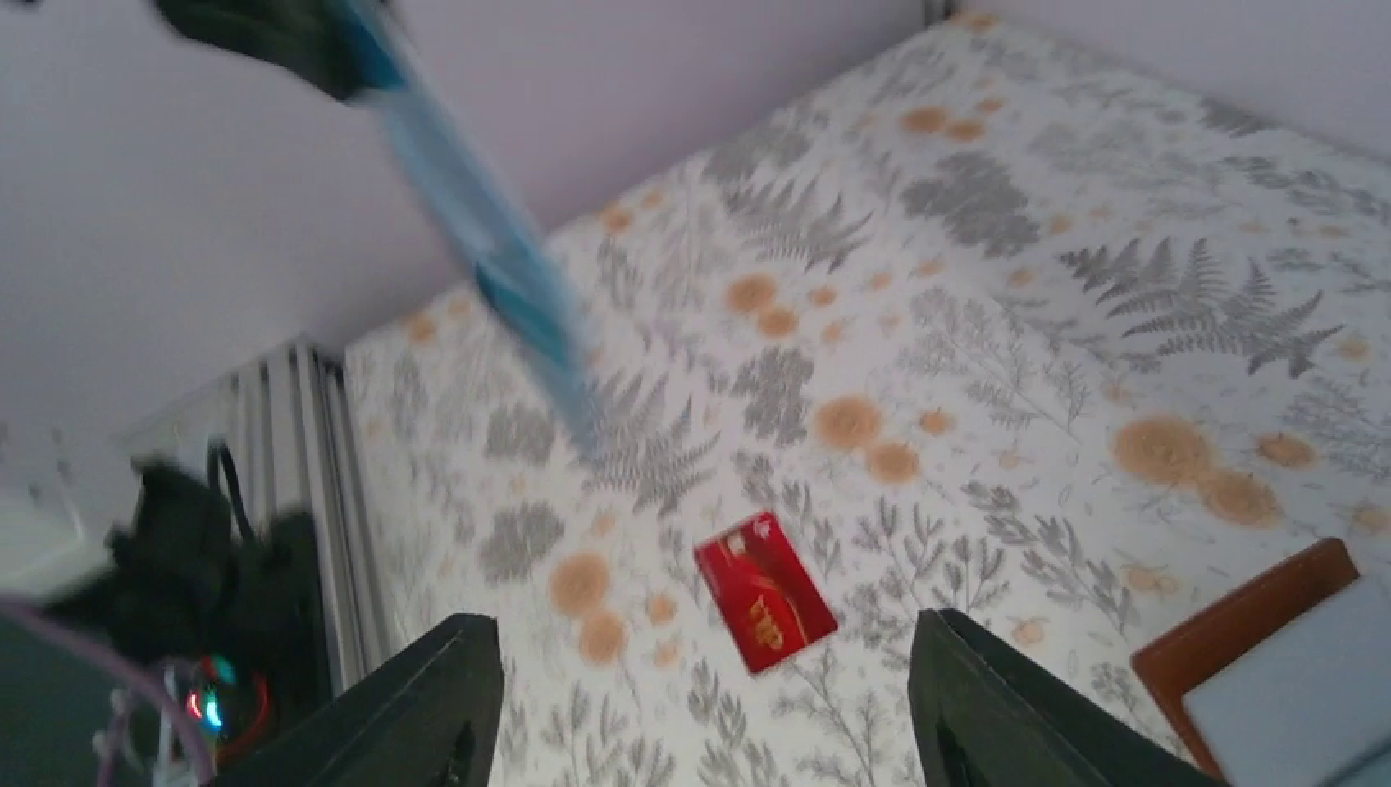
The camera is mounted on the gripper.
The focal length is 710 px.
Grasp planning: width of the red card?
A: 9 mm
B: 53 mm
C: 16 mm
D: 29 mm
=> B
